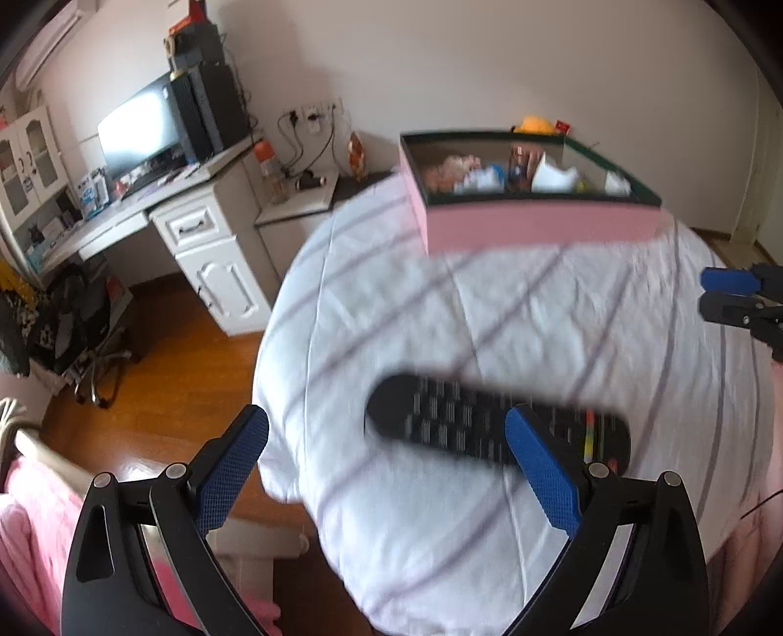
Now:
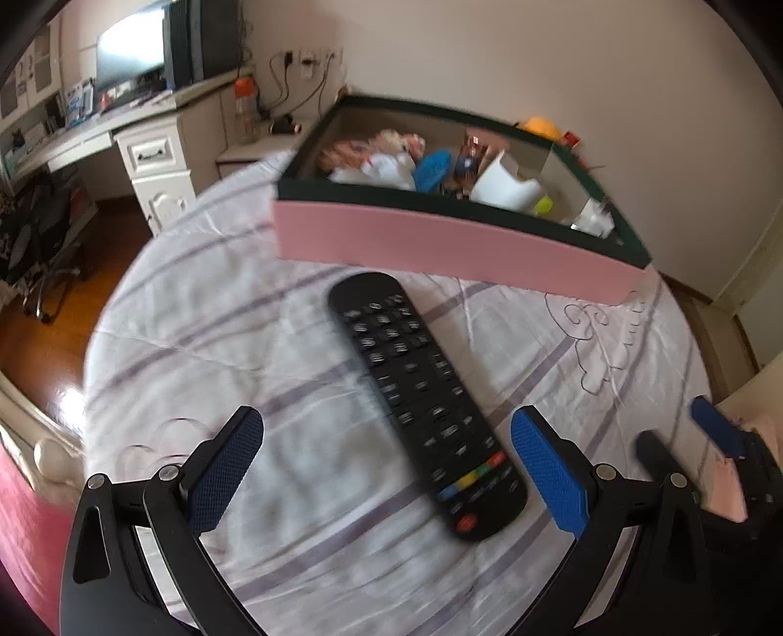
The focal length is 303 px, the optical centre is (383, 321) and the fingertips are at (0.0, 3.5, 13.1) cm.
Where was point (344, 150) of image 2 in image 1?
[431, 177]
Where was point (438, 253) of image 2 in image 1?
[531, 230]
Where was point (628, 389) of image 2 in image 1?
[678, 291]
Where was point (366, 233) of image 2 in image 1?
[487, 225]
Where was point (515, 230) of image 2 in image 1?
[575, 205]
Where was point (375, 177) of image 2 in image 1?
[476, 188]
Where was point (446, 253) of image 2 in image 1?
[536, 229]
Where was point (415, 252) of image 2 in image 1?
[518, 232]
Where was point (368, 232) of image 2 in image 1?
[489, 224]
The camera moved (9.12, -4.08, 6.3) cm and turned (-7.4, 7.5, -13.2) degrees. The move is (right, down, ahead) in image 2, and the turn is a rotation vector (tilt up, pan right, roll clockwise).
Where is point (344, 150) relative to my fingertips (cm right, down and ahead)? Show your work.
In image 1: (431, 177)
Lens distortion: too large to triangulate
Depth by eye ≈ 22.8 cm
Right of the camera ≈ -3.4 cm
Down from the camera ≈ -14.7 cm
Offset = (right, down, depth) − fingertips = (-3.4, -14.7, 22.8) − (0.0, 3.5, 13.1) = (-3.4, -18.2, 9.7) cm
Is that point where the fingertips would close? no
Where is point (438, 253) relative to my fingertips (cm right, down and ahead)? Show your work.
In image 1: (531, 230)
Lens distortion: too large to triangulate
Depth by eye ≈ 18.1 cm
Right of the camera ≈ 3.4 cm
Down from the camera ≈ -4.2 cm
Offset = (right, down, depth) − fingertips = (3.4, -4.2, 18.1) − (0.0, 3.5, 13.1) = (3.4, -7.7, 5.0) cm
Is that point where the fingertips would close? no
